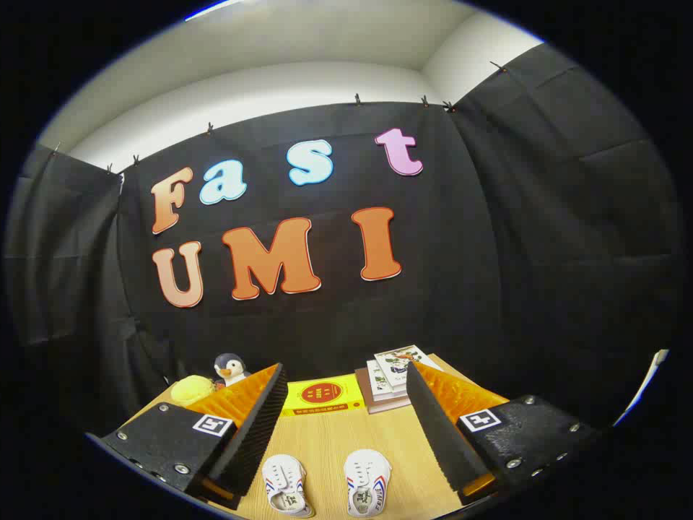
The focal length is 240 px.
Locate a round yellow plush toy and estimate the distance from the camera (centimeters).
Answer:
(192, 391), 50.8 centimeters

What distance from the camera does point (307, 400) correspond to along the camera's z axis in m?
0.568

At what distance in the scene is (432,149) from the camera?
94.4 cm

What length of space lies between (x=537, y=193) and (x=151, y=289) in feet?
6.030

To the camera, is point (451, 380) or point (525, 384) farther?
point (525, 384)

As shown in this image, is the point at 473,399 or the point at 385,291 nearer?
the point at 473,399

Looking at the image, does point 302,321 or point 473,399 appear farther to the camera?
point 302,321

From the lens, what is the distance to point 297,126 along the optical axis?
91.6 centimetres

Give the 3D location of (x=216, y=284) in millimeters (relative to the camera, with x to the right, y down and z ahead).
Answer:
(-526, 111, 856)

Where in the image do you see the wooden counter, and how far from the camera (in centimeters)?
[337,440], 40.7 centimeters

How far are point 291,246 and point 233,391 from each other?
80.2cm

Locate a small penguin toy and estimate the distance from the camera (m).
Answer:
[229, 368], 0.584 m

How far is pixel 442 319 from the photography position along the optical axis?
2.940 feet

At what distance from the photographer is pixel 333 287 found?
2.882 feet

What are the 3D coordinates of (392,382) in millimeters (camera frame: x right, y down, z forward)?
(122, 366, 535)

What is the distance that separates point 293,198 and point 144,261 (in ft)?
2.753

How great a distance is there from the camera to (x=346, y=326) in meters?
0.873

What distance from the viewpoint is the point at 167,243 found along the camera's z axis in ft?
2.832

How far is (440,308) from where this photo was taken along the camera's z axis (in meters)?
0.899

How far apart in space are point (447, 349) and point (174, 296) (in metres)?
1.242
